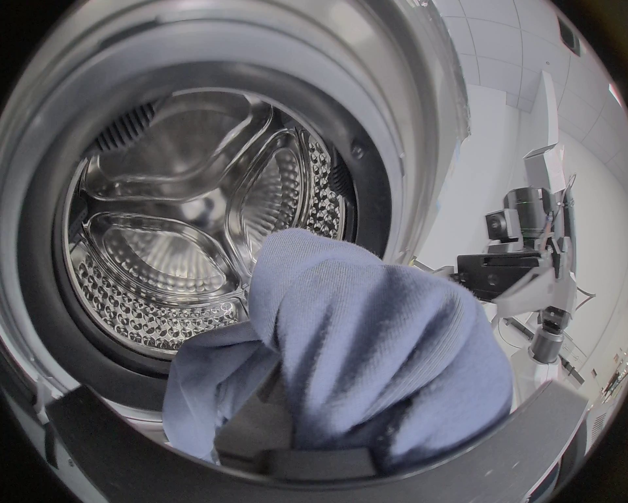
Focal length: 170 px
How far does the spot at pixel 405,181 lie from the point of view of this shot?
~14.3 centimeters
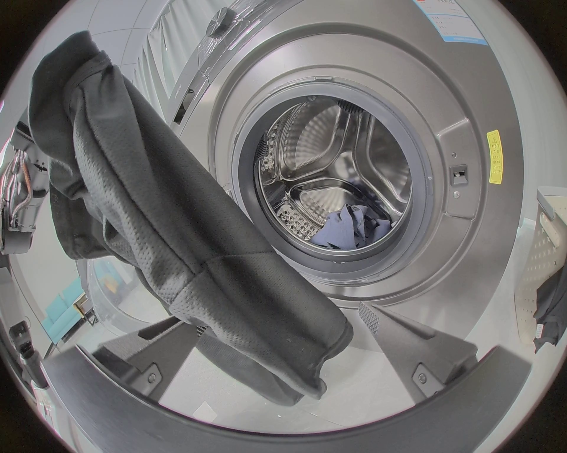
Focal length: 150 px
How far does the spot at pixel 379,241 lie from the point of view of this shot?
~26.6 centimeters
